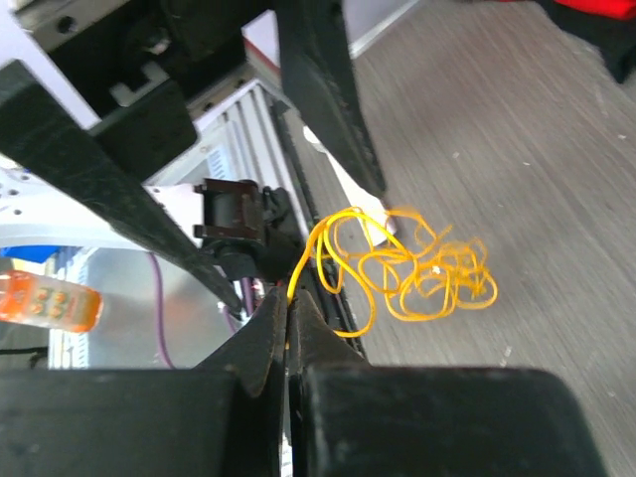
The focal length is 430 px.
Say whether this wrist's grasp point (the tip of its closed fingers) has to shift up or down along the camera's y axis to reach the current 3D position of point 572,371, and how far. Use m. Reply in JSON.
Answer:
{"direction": "down", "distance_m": 0.082}

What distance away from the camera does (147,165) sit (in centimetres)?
19.1

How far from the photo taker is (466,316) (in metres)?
0.39

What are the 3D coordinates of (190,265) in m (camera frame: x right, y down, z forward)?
(-0.051, 0.011, 0.168)

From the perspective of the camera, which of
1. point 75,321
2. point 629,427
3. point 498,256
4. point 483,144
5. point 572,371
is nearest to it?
point 629,427

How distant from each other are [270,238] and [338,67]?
0.32 m

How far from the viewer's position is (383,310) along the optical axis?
1.450ft

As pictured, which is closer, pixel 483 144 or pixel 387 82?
pixel 483 144

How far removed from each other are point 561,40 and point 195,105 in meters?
0.40

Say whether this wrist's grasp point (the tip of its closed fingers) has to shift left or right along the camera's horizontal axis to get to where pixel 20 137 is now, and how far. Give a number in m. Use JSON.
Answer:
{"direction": "left", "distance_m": 0.072}

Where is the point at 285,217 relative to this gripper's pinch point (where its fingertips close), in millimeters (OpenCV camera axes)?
(-31, -47, 398)

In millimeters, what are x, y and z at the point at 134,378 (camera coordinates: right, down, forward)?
(-14, 11, 33)

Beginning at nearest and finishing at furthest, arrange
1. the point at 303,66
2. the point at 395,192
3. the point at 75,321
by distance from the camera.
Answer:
1. the point at 303,66
2. the point at 395,192
3. the point at 75,321

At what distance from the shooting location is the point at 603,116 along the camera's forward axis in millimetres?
386

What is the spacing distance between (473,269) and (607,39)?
0.728ft

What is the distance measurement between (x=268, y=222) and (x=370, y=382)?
515 mm

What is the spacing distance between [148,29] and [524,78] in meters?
0.40

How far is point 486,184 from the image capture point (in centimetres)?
42.5

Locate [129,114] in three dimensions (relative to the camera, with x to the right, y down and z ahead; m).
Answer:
(-0.071, -0.047, 0.158)

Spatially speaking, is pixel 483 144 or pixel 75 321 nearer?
pixel 483 144

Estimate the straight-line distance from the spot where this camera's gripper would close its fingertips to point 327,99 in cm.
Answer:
8.3

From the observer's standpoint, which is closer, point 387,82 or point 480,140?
point 480,140

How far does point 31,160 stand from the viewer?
12.0 cm

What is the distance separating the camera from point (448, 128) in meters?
0.47

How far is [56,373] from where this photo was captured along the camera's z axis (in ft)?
0.11

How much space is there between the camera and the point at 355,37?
61.4cm

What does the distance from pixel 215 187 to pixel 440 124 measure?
252mm
